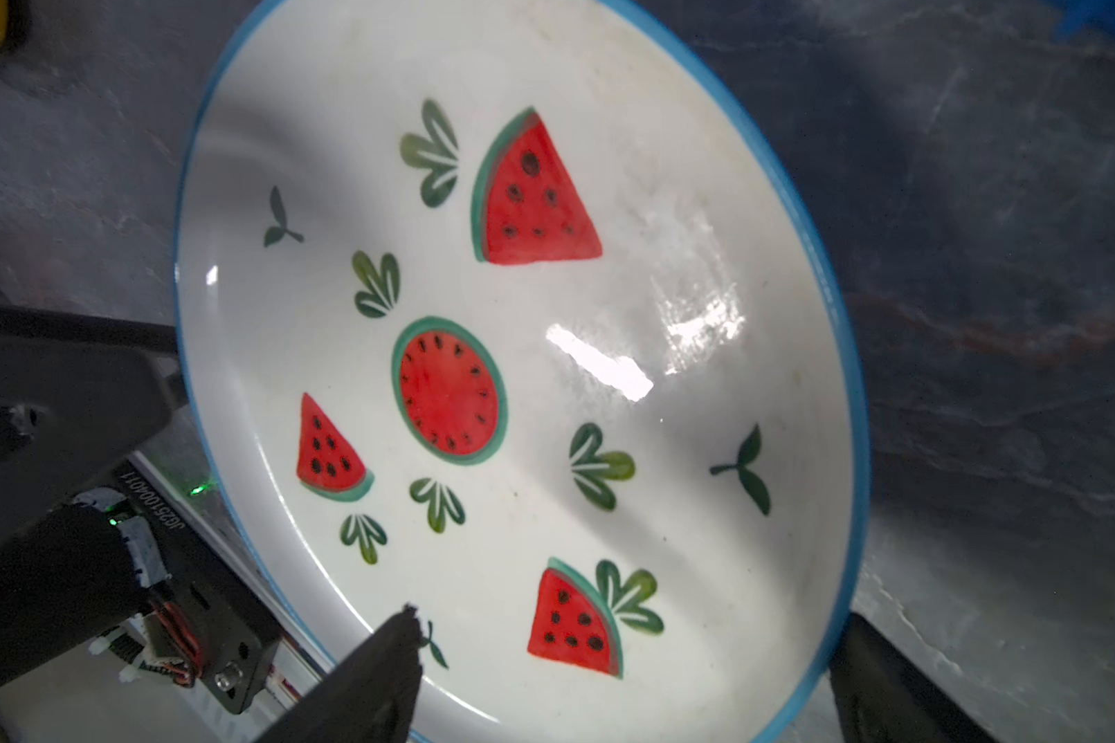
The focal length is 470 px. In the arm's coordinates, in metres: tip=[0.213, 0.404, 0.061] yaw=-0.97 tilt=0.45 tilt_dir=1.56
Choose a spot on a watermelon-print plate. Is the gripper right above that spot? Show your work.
Watermelon-print plate: pixel (521, 352)
Spot straight below the gripper: (660, 558)
Offset right in the picture ≈ -0.039 m
Offset up in the picture ≈ 0.049 m
Picture right, in the arm's axes = (cos(yaw), sin(yaw)) = (cos(-0.97), sin(-0.97)) = (0.565, -0.825)
Picture up, in the arm's axes = (-sin(yaw), cos(yaw)) = (0.825, 0.565)
Move = offset right × picture right + offset up × picture up = -0.039 × (0.565, -0.825) + 0.049 × (0.825, 0.565) = (0.018, 0.060) m
Goal = tip + move = (0.213, 0.404) + (0.018, 0.060) = (0.231, 0.464) m
Distance to move = √(0.018² + 0.060²) = 0.063 m
Lined up (within 0.02 m)? 0.063 ≥ 0.02, so no
